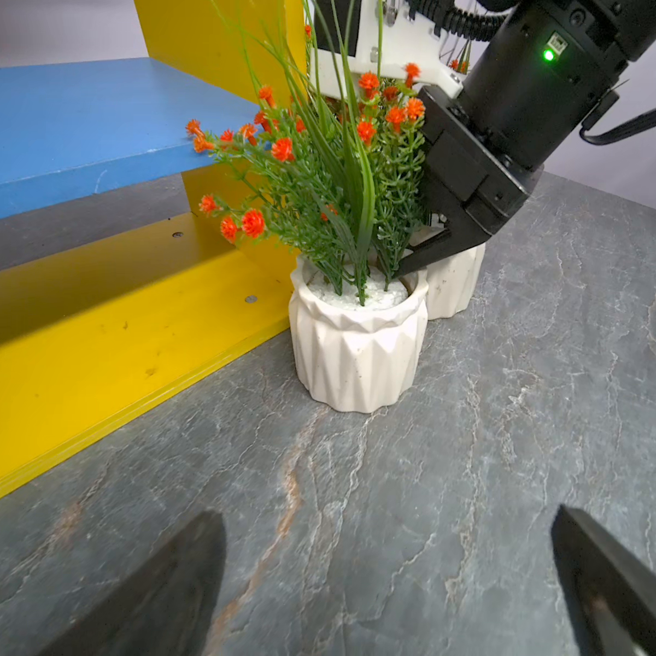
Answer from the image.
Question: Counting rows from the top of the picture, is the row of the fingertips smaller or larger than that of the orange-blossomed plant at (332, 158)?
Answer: The row number is larger for the fingertips.

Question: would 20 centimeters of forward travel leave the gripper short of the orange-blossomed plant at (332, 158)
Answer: no

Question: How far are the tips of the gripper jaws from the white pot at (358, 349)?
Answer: I estimate 12.0 centimeters.

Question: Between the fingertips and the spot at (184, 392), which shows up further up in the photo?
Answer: The spot at (184, 392) is further up in the photo.

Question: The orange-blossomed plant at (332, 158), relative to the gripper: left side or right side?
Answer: I'd say left.

